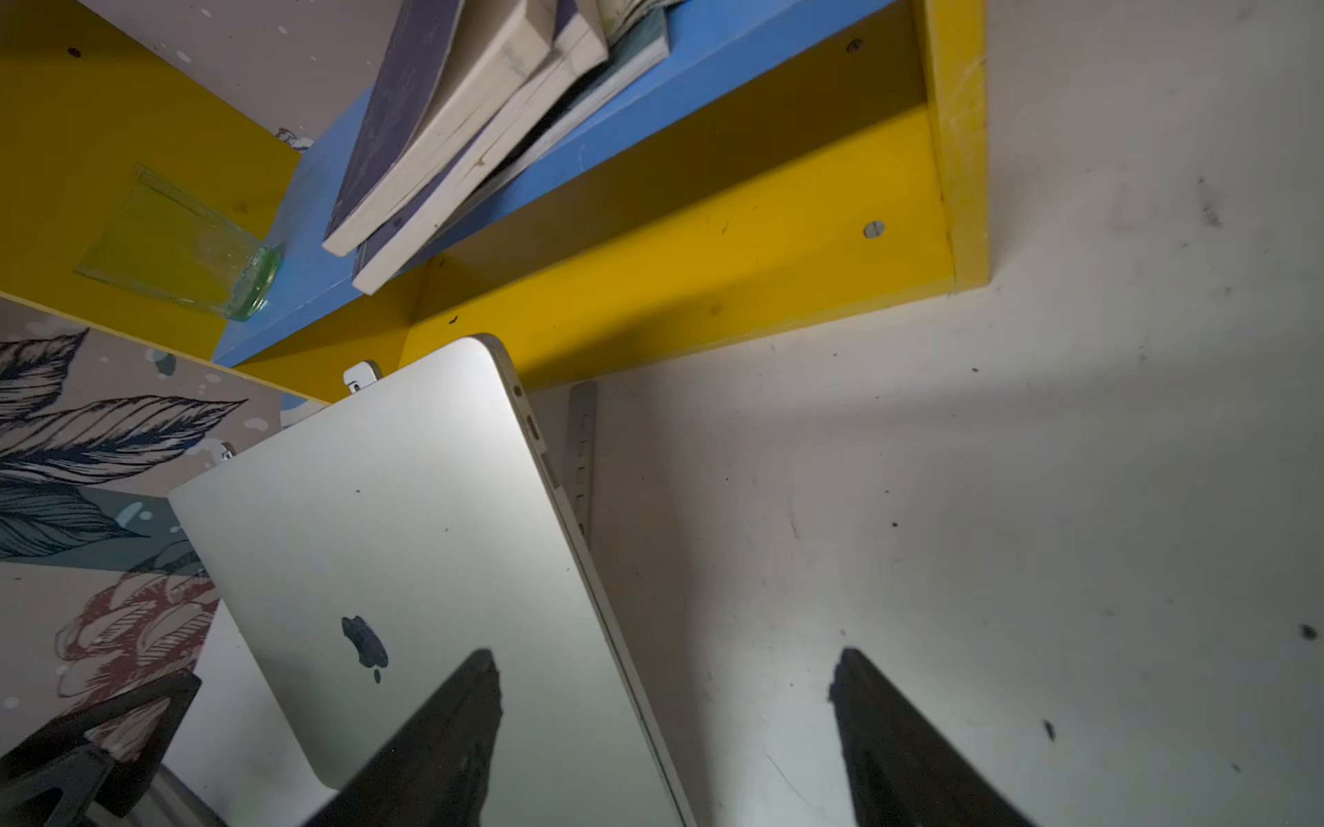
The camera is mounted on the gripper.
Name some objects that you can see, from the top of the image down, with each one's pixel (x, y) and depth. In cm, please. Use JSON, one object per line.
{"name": "book", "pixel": [496, 46], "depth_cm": 13.2}
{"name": "book", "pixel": [579, 46], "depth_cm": 13.7}
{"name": "clear drinking glass", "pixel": [164, 243], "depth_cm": 28.6}
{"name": "book", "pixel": [380, 257], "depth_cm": 18.0}
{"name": "silver laptop", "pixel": [420, 521], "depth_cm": 18.9}

